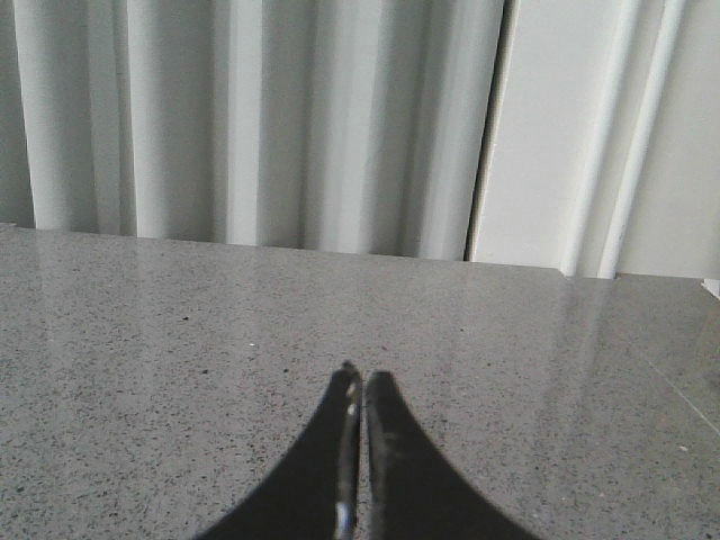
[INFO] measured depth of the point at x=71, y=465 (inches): 12.5
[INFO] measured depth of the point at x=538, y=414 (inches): 16.1
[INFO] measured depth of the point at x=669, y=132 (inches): 26.2
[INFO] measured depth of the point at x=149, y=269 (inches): 23.7
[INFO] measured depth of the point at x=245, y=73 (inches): 25.0
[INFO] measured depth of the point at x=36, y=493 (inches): 11.7
